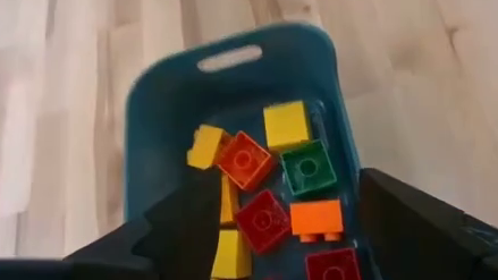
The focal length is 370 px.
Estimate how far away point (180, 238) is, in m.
0.066
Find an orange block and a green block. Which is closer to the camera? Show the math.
Orange block: at (317, 220), depth ≈ 23.2 cm
Green block: at (306, 163), depth ≈ 25.7 cm
Depths: 23.2 < 25.7
Answer: orange block
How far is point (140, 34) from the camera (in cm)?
37.9
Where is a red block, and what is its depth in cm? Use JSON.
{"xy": [331, 266], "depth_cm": 22.7}
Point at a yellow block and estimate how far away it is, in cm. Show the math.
Position in the image: (286, 116)
Endpoints: (282, 105), (291, 148)
Apparent size = √((291 - 282)² + (148 - 105)²) = 44 px
True size ≈ 3.2 cm
Distance from the camera = focal length × true size / apparent size = 370 × 3.2 / 44 = 26.9 cm
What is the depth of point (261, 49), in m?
0.252
